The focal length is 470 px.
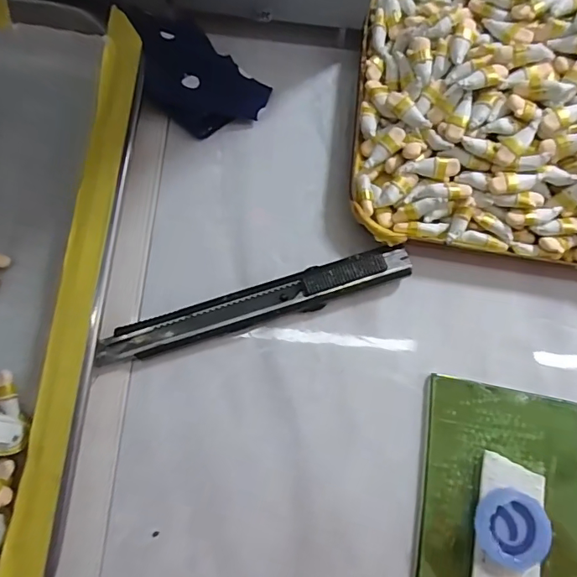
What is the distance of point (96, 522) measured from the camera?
17.3 centimetres

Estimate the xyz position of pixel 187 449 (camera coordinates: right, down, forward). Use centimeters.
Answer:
(-4.0, 6.3, 18.3)

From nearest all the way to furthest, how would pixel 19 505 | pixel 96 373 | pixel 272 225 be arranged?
pixel 19 505
pixel 96 373
pixel 272 225

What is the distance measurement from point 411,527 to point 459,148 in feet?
0.508

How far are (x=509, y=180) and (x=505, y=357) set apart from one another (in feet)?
0.242

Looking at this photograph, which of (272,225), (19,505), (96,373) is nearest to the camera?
(19,505)

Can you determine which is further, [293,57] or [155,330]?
[293,57]

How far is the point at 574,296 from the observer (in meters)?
0.207

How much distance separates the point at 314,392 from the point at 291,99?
0.136 m

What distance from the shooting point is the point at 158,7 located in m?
0.213

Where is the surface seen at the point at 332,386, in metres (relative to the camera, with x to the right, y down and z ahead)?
(0.018, 0.040, 0.190)

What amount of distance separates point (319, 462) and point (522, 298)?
0.113 metres

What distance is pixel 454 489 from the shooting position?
0.181 m

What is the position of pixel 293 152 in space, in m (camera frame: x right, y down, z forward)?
(0.002, -0.063, 0.215)

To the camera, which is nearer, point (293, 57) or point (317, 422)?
point (317, 422)

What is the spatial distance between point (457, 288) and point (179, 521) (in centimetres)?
14.7

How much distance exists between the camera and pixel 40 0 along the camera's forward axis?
8.08 inches

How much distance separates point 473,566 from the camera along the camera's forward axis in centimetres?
17.4

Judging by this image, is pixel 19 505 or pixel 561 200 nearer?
pixel 19 505

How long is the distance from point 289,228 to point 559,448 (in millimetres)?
142

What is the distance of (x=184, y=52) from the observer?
21.2 centimetres

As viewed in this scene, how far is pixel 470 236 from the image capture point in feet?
0.647

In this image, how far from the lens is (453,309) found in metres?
0.201
